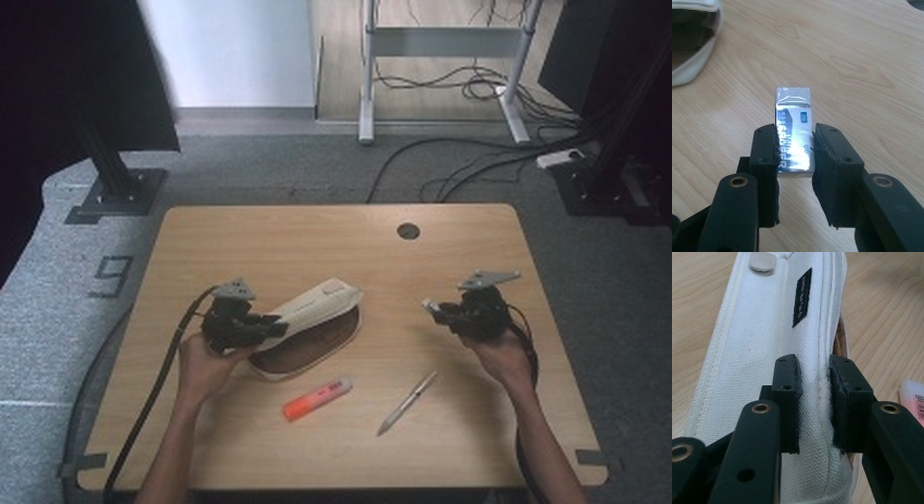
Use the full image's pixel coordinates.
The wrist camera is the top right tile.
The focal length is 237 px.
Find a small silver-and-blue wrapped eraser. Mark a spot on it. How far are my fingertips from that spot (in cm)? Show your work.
Where the fingertips would meet: pixel (793, 143), depth ≈ 11.2 cm
Small silver-and-blue wrapped eraser: pixel (794, 130), depth ≈ 9.2 cm
Forward = object depth − fingertip depth = 9.2 − 11.2 = -2.0 cm
Right of the fingertips ≈ -0.1 cm
Down from the fingertips ≈ -0.6 cm
Straight-line distance = √(forward² + right² + down²) = √((-2.0)² + (-0.1)² + (-0.6)²) = 2.1 cm
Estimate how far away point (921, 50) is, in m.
0.212
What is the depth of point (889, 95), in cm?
18.9
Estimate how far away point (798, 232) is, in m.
0.143
